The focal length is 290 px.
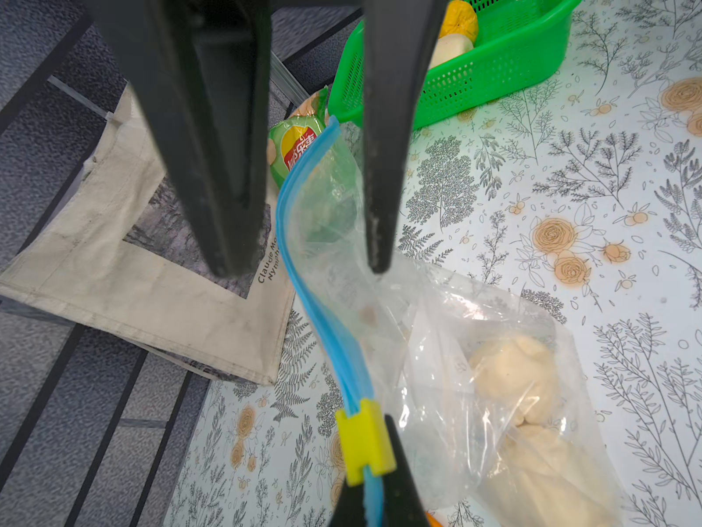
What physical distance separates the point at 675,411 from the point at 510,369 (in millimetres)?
114

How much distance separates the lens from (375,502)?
6.4 cm

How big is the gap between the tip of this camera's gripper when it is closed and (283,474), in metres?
0.368

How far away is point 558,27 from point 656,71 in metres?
0.113

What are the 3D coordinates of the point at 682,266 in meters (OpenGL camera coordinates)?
(0.277, -0.003, -0.225)

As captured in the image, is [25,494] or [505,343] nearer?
[505,343]

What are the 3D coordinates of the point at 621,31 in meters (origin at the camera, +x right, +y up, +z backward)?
(0.333, 0.267, -0.337)

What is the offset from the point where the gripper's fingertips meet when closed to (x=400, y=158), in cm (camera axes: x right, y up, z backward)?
(0.3, 7.0, 3.5)

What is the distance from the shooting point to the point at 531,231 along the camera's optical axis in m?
0.313

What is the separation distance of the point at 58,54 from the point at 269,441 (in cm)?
61.8

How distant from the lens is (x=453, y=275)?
1.126 feet

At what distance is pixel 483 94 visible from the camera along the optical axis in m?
0.405

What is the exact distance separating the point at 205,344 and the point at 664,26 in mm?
658

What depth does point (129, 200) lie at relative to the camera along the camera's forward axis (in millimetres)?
325

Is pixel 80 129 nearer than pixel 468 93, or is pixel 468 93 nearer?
pixel 468 93

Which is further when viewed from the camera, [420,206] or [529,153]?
[420,206]

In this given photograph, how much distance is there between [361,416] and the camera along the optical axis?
80 millimetres

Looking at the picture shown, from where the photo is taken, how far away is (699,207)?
23.2cm

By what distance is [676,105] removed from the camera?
0.271 meters

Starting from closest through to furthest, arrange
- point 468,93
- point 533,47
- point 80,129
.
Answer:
point 533,47, point 468,93, point 80,129

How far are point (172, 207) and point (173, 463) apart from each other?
1.455 ft

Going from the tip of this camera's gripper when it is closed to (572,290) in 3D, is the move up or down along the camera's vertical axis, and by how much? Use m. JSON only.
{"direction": "up", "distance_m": 0.026}

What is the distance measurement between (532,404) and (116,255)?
425 millimetres

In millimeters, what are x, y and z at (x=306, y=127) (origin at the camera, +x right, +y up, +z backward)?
(-64, 188, -443)

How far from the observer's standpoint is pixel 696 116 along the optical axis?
0.257 meters

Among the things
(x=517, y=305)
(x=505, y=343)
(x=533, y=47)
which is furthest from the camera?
(x=533, y=47)

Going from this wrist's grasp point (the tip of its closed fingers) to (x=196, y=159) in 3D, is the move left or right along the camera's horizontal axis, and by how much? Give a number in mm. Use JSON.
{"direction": "left", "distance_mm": 36}
